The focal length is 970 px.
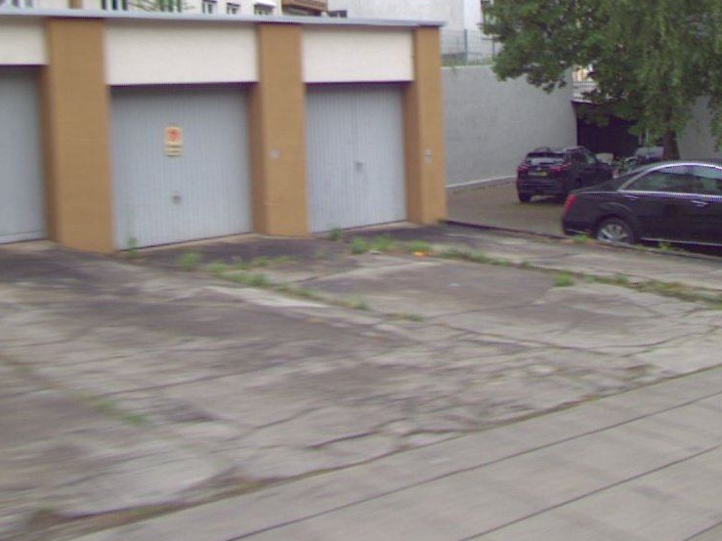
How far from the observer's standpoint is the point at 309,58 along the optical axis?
46.9 ft

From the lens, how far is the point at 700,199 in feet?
43.7

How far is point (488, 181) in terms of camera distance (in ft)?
116

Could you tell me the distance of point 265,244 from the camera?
1265 cm

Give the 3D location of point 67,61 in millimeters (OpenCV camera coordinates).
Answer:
(-3610, -2470, 11624)

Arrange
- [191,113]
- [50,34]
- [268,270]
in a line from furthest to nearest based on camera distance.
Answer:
1. [191,113]
2. [50,34]
3. [268,270]

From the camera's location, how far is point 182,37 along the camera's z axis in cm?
1283

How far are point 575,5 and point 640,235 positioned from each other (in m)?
8.88

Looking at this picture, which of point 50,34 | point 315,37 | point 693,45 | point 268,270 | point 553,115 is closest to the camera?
point 268,270

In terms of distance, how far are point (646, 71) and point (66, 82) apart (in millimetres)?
12462

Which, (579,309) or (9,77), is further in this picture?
(9,77)

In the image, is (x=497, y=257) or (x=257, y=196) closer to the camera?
(x=497, y=257)

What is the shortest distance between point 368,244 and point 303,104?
2.81m

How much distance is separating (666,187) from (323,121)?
16.9 ft

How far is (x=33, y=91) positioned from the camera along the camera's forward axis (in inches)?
465

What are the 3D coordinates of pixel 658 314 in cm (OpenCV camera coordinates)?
(247, 34, 826)

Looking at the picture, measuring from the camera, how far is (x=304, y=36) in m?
14.2

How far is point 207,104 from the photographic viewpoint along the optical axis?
13.5 meters

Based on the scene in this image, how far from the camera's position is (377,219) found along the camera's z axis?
15898mm

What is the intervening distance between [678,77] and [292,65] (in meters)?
9.30

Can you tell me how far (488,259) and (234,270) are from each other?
120 inches

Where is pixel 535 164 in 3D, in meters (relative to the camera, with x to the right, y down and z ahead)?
(5.06, -2.96, 28.13)

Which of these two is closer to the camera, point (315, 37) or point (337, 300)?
point (337, 300)
